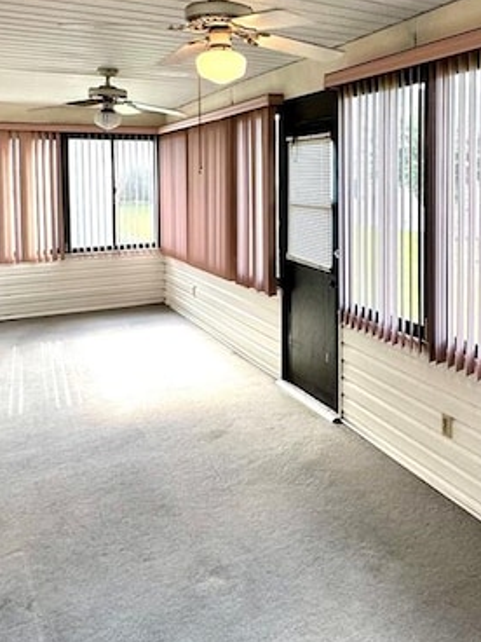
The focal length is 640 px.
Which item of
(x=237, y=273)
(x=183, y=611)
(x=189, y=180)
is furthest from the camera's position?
(x=189, y=180)

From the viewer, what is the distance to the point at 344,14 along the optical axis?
3.17 meters

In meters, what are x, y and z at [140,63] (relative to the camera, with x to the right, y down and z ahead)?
(-0.76, -1.97, 4.76)

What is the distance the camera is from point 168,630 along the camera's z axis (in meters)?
2.63

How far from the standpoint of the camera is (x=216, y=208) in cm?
614

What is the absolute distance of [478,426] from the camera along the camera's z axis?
310 cm

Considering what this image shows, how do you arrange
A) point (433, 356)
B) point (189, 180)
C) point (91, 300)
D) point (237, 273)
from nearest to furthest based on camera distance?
point (433, 356), point (237, 273), point (189, 180), point (91, 300)

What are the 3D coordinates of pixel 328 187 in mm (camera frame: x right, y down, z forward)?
(593, -904, 4169)

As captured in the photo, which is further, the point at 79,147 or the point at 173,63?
the point at 79,147

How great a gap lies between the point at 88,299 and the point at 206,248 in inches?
89.4

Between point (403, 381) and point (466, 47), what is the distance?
1892mm

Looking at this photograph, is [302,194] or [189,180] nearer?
[302,194]

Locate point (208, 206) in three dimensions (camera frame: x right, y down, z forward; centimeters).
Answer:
(-30, -117, 641)

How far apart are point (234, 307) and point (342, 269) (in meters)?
2.27

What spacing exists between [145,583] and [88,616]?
246 millimetres

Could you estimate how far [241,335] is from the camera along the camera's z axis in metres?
6.10

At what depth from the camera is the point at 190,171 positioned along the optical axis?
22.7 feet

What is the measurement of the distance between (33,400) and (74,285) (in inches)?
125

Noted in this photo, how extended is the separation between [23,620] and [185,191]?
509cm

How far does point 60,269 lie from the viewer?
8064 mm

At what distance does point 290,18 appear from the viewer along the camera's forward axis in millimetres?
2549

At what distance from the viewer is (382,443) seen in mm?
3959

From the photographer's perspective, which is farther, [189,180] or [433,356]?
[189,180]
